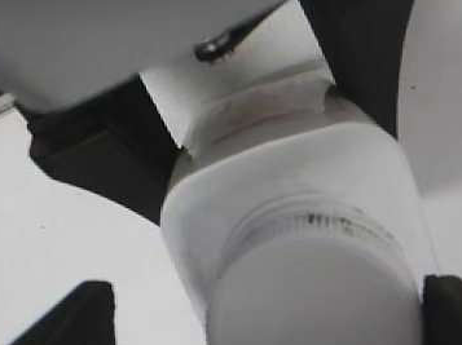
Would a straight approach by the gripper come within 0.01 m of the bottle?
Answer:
No.
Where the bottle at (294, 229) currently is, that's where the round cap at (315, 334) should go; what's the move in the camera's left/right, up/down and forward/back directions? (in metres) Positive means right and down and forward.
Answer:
(-0.004, -0.019, -0.002)
